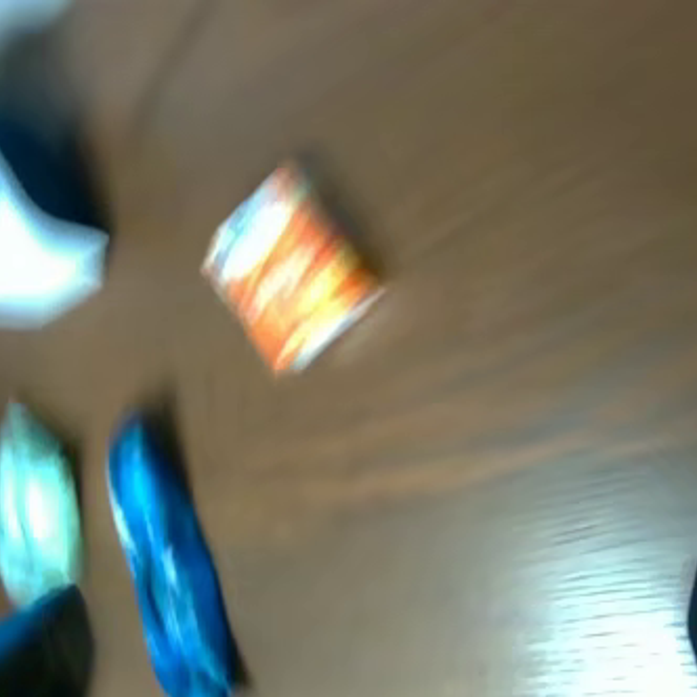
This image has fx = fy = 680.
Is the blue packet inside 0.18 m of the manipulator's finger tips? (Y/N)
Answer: N
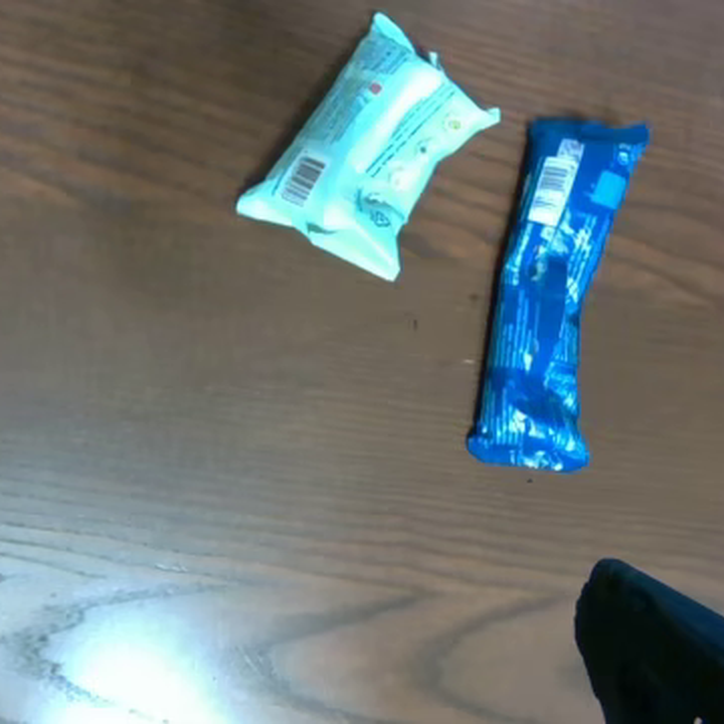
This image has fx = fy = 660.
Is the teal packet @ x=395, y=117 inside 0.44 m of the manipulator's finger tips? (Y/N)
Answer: Y
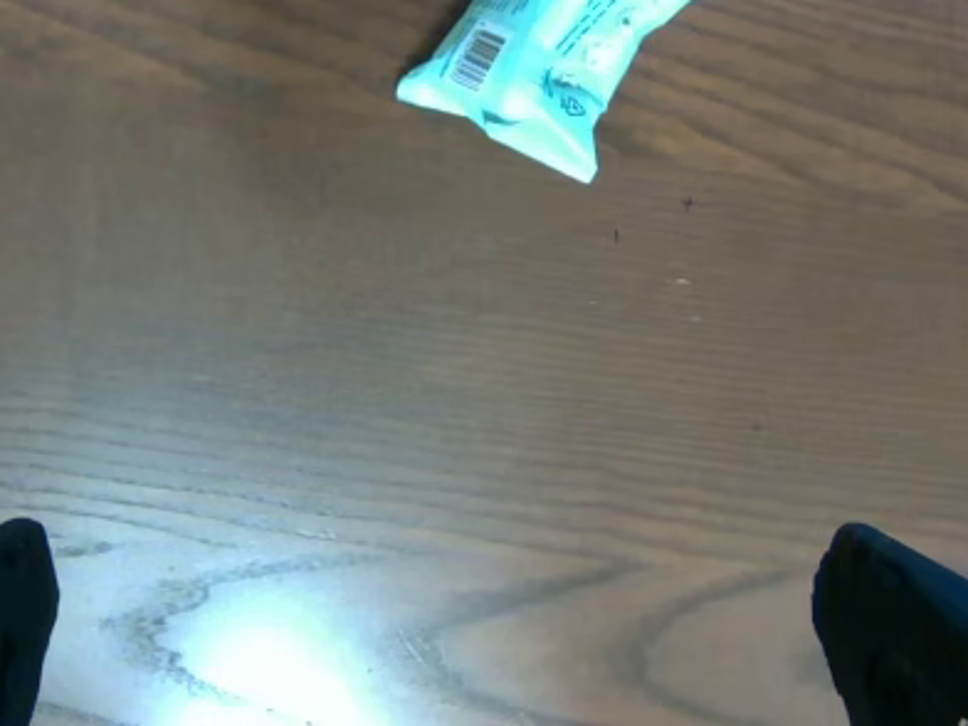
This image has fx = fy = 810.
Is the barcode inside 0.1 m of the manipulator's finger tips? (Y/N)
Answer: N
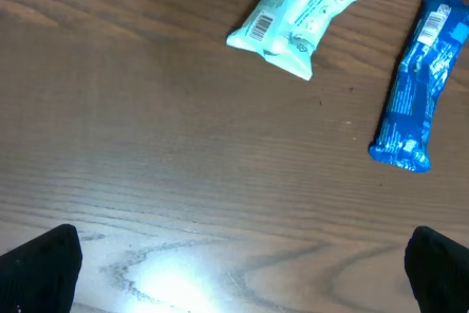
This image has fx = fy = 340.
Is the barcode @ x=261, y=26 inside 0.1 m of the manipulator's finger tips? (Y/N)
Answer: N
